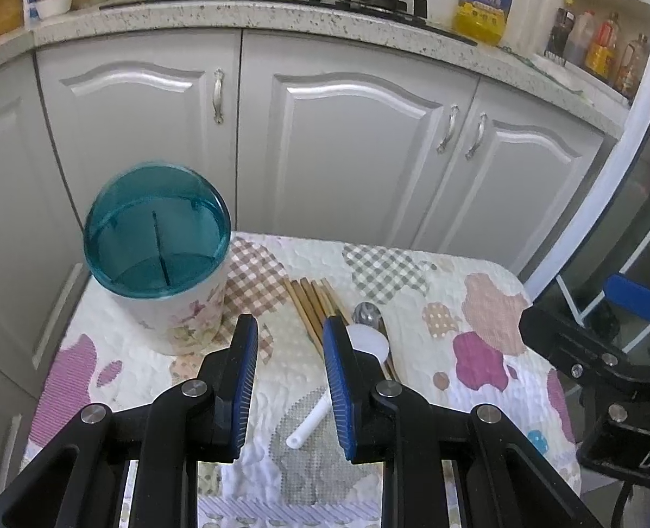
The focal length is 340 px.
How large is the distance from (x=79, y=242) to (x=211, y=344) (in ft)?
2.40

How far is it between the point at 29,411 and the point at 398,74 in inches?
42.13

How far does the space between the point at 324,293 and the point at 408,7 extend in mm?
767

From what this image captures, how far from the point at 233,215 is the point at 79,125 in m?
0.42

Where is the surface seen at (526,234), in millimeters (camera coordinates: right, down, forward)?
(589, -78, 844)

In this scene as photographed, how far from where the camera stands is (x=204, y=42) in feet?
1.46

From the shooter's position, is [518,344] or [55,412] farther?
[518,344]

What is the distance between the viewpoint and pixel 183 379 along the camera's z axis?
27.6 centimetres

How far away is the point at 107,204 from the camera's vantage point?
236 mm

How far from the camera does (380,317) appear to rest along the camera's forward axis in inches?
14.25

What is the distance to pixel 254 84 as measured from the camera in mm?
522

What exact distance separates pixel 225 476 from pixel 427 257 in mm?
358

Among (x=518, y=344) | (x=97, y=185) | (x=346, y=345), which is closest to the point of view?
(x=346, y=345)

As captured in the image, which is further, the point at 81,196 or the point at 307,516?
the point at 81,196

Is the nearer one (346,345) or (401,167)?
(346,345)

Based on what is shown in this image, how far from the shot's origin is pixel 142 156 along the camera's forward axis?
60.5cm

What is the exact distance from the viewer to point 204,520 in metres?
0.20

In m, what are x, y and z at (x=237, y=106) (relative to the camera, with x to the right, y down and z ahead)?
(-0.157, -0.290, 0.550)

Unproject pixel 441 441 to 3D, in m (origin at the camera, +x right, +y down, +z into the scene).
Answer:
(0.030, 0.044, 0.070)

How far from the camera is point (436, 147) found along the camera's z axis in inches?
25.04

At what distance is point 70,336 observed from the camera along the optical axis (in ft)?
0.89

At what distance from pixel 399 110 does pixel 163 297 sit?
544mm

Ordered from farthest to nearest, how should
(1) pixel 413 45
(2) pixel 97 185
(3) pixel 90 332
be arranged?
(2) pixel 97 185 > (1) pixel 413 45 > (3) pixel 90 332
